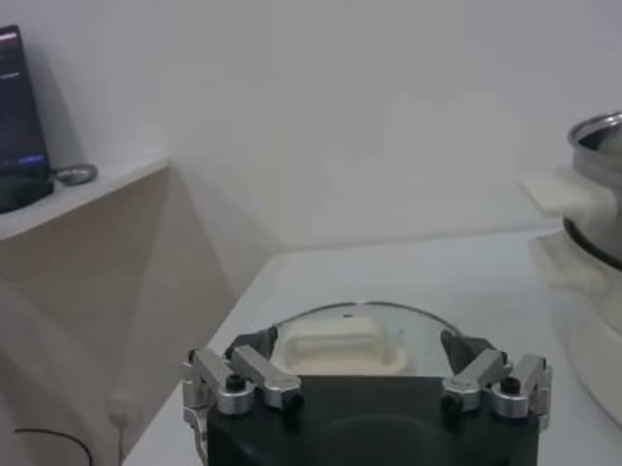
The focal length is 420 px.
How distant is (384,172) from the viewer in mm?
710

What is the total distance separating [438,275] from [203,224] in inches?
18.82

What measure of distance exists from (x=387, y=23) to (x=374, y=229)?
0.337 m

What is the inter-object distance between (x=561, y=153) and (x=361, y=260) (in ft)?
1.188

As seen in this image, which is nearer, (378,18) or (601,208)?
(601,208)

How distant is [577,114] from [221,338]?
0.623m

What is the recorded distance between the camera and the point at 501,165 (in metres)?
0.657

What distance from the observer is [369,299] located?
0.572 metres

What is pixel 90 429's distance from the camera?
1.179 m

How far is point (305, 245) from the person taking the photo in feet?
2.604

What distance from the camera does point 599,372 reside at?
30.6 cm

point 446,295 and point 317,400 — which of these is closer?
point 317,400

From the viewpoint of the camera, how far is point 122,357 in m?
1.045

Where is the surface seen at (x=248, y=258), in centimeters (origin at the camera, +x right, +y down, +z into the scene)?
(-12.1, 5.2, 84.5)

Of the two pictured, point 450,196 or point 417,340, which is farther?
point 450,196

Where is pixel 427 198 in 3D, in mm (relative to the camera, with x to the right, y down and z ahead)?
(202, -60, 705)

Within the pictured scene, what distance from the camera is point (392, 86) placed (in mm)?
663
